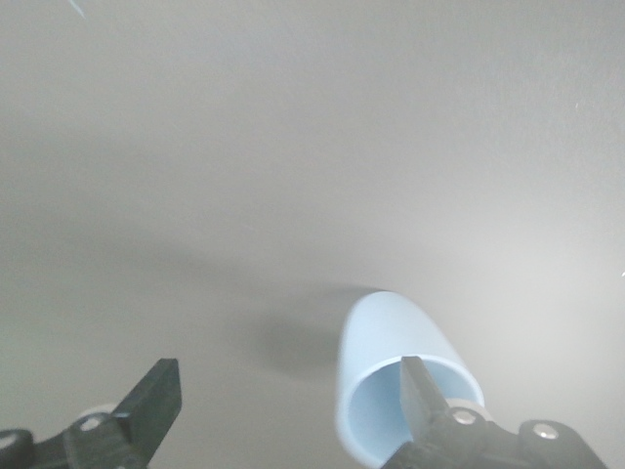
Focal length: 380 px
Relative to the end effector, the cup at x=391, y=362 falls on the right.
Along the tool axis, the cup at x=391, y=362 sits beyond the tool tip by 31 mm.
